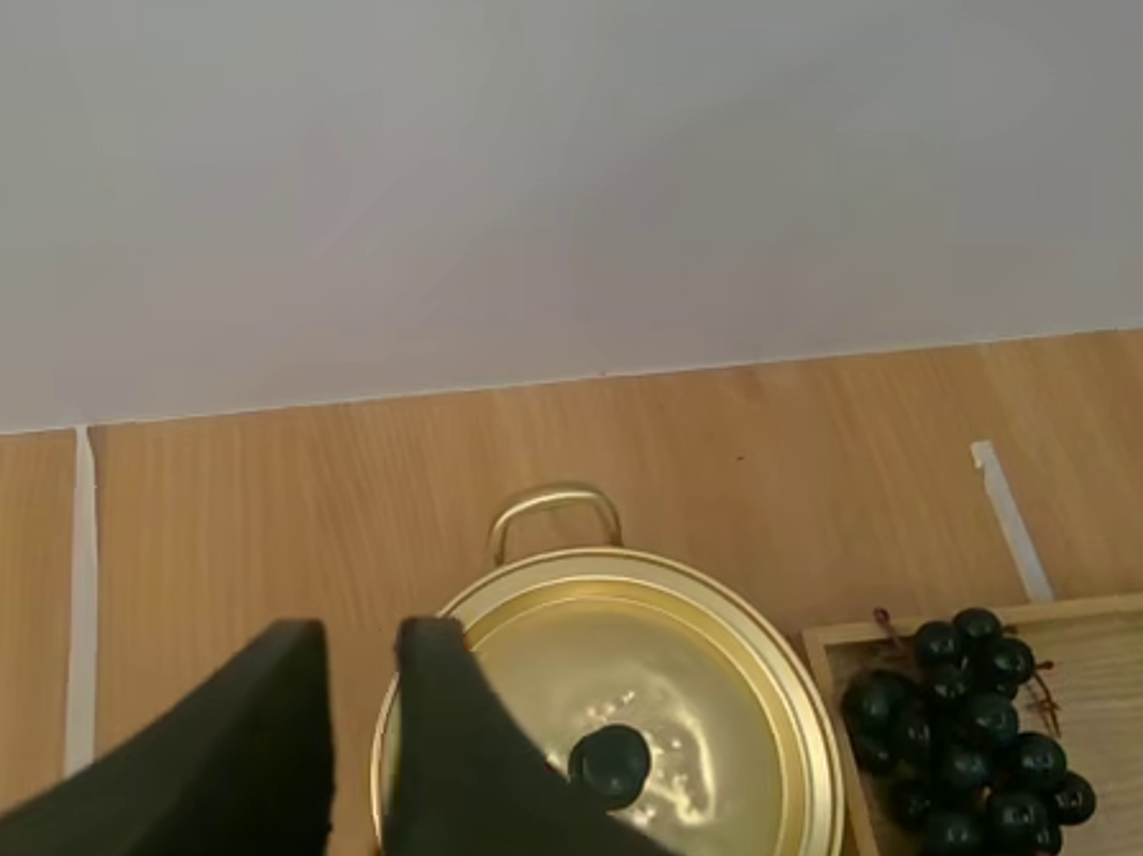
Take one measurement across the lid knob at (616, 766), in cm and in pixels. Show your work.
Actual size ≈ 2.7 cm
Edge pixels: (585, 735), (641, 791)
Size in the image = √((641 - 585)² + (791 - 735)²) = 79 px
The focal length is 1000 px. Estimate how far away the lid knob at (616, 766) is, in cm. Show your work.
Depth = focal length · actual size / size in the image = 1000 · 2.7 / 79 = 34.2 cm
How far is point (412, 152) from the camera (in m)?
0.354
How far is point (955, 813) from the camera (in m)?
0.388
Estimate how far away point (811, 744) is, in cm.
37.0
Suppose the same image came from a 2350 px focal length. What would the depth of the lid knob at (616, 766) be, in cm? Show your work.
Depth = focal length · actual size / size in the image = 2350 · 2.7 / 79 = 80.3 cm
